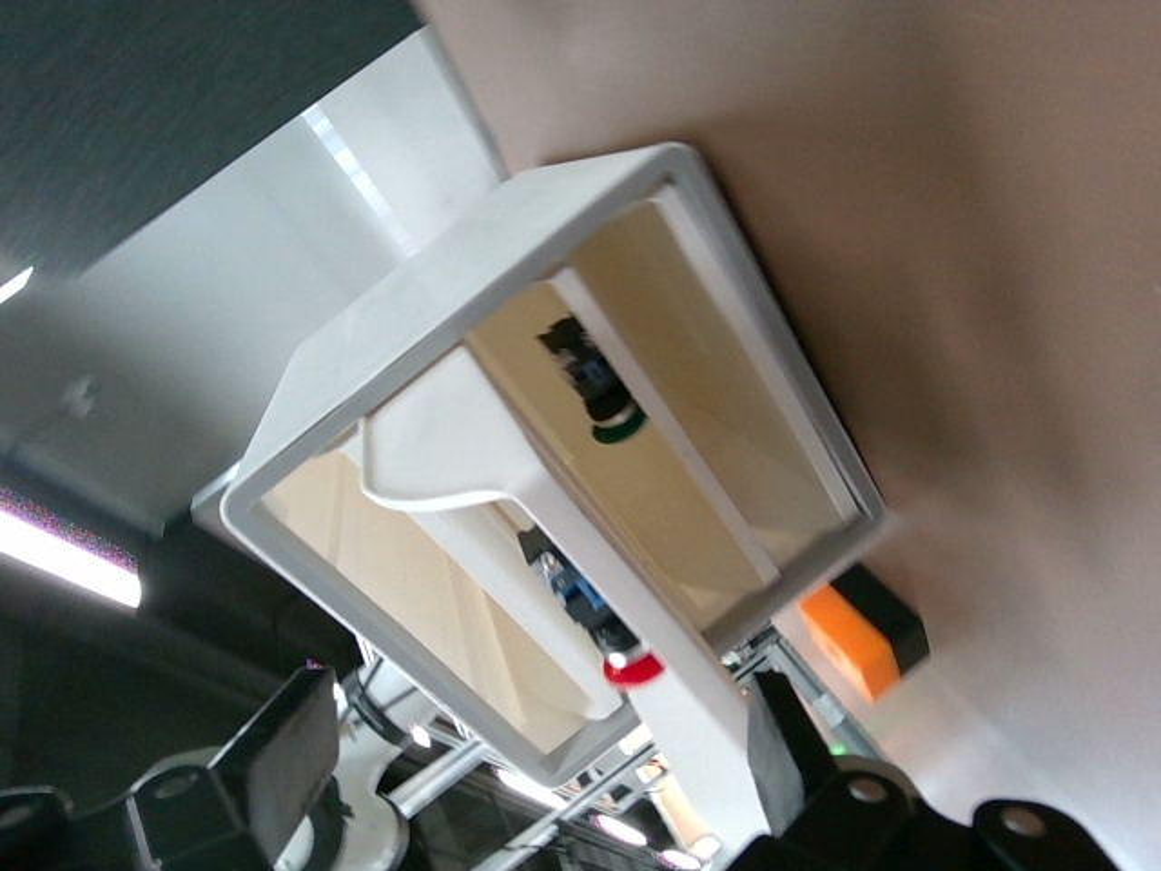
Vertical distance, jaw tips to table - 19 cm
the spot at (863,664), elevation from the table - 5 cm
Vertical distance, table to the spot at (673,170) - 2 cm
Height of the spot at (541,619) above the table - 21 cm
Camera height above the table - 15 cm
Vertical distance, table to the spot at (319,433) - 23 cm
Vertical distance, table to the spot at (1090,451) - 0 cm
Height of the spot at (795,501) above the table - 3 cm
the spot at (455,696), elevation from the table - 28 cm
